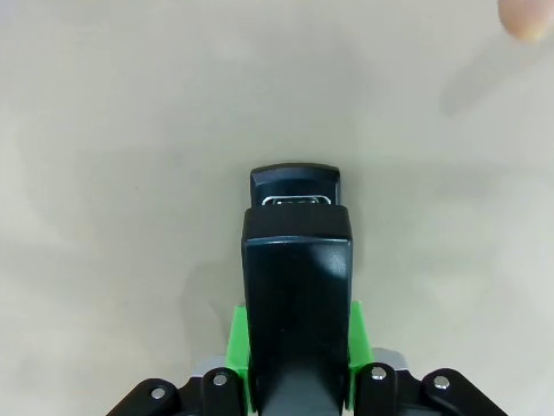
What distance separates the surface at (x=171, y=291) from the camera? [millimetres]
around 163 mm
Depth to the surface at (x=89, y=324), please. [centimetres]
around 16.8 cm
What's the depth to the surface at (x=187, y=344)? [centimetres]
around 16.7 cm
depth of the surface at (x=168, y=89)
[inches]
around 5.8 in
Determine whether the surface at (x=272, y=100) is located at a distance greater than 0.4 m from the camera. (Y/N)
N
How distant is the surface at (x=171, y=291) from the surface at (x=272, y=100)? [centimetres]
around 8.5 cm
